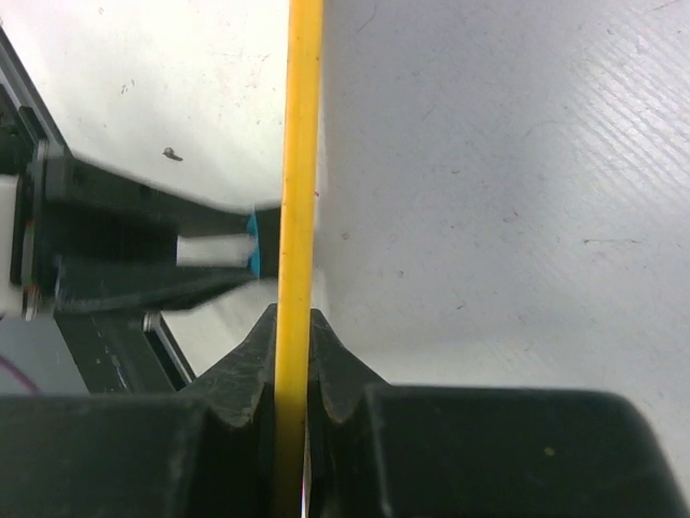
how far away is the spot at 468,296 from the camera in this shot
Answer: Around 258 mm
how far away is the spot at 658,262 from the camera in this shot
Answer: Around 213 mm
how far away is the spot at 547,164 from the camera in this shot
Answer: Around 232 mm
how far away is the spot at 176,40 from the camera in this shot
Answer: Around 364 mm
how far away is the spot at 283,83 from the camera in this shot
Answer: Around 310 mm
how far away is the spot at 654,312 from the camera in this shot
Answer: Around 215 mm
